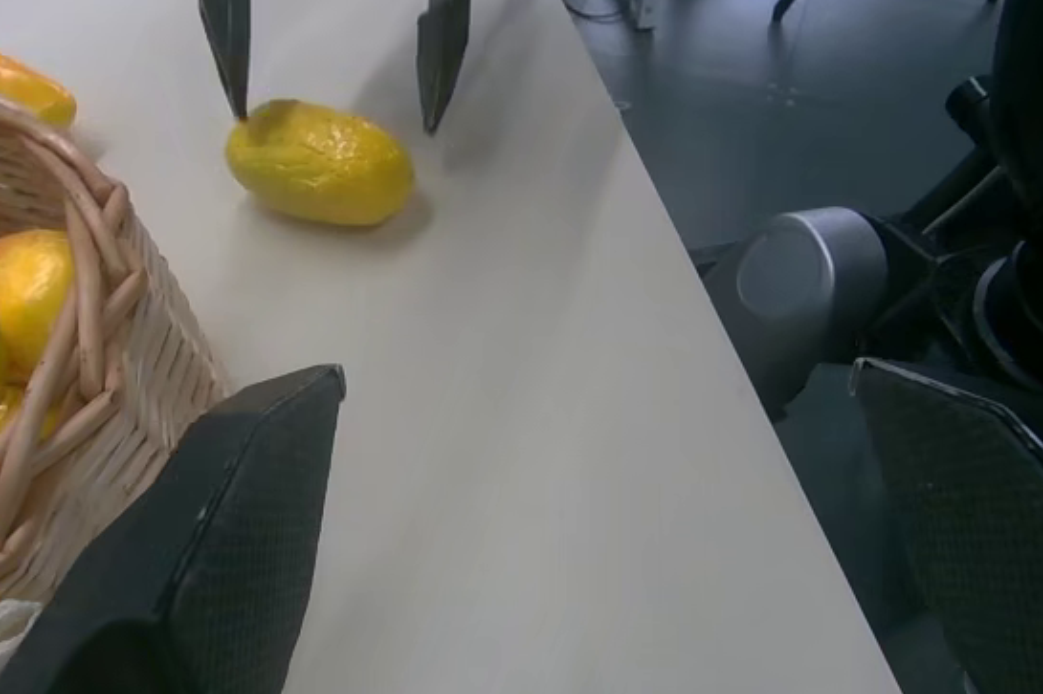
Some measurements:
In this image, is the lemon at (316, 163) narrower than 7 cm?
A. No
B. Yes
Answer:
B.
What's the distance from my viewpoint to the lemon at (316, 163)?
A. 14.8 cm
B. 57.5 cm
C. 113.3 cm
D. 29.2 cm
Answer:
D.
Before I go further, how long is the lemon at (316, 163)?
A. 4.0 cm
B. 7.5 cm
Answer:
B.
